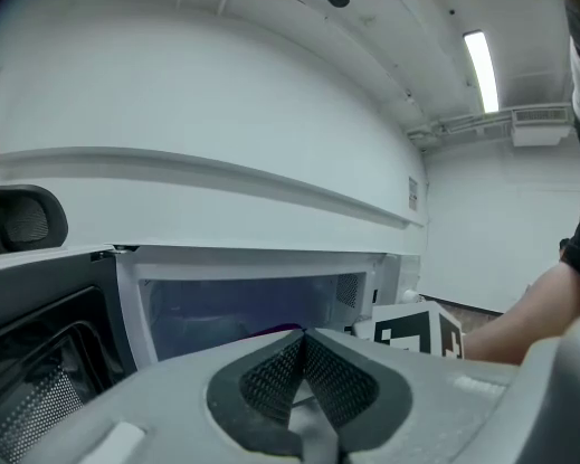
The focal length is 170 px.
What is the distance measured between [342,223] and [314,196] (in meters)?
0.45

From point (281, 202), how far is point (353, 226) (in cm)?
93.0

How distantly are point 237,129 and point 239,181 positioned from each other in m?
0.38

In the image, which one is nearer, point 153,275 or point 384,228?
point 153,275

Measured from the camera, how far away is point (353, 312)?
0.25 meters

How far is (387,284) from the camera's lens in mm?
244

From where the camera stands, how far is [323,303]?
324mm

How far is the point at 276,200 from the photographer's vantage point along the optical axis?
1393mm

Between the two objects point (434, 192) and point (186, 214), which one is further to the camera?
point (434, 192)

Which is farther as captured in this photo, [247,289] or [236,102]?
[236,102]

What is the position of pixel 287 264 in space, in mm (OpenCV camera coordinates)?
(-3, 35, 180)

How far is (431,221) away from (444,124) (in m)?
1.84

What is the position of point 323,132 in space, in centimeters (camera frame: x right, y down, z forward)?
(30.1, -95.7, 148.8)

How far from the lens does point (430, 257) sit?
2.67 meters

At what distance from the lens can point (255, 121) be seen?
46.22 inches

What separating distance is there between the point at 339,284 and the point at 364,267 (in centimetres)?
7.6

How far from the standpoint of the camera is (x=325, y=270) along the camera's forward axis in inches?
7.99

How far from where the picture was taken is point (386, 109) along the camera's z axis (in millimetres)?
2090

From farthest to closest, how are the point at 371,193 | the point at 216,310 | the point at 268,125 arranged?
1. the point at 371,193
2. the point at 268,125
3. the point at 216,310

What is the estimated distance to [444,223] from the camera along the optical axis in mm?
2509

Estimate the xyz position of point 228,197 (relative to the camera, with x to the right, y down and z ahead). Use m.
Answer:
(-0.449, -0.256, 1.213)

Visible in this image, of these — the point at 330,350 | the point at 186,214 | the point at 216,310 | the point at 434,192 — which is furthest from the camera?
the point at 434,192

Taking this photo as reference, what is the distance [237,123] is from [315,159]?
70.0cm
